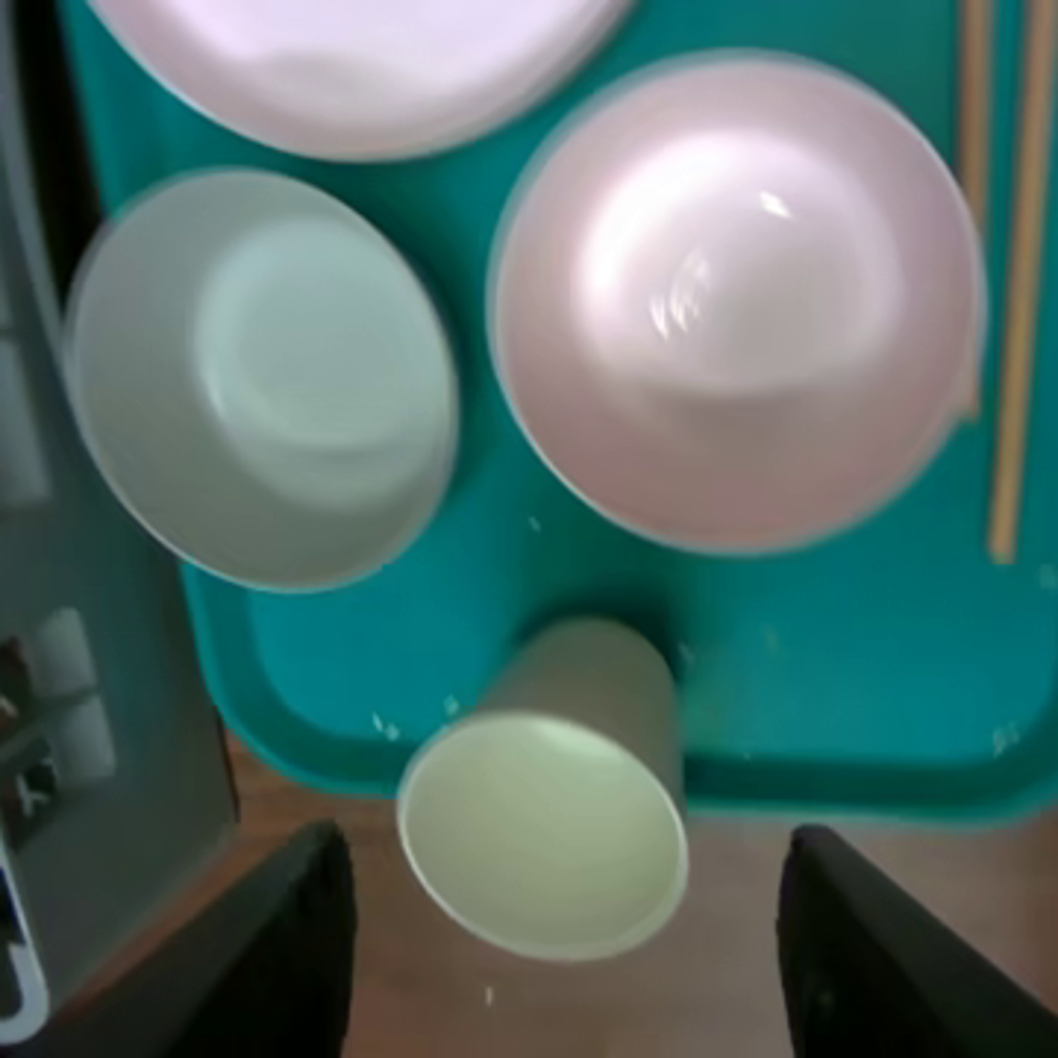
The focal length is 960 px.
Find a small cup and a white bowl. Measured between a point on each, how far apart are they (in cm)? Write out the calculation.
Small cup: at (542, 789), depth: about 25.7 cm
White bowl: at (260, 354), depth: about 31.3 cm
Difference in the image plane: about 15.8 cm
Depth difference = 31.3 - 25.7 = 5.6 cm
Straight-line distance = sqrt(difference in the image plane^2 + depth difference^2) = sqrt(15.8^2 + 5.6^2) = 16.8 cm
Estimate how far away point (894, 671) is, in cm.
30.4
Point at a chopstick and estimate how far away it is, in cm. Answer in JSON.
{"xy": [1030, 233], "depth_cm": 25.4}
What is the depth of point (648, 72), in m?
0.263
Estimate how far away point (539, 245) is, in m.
0.249
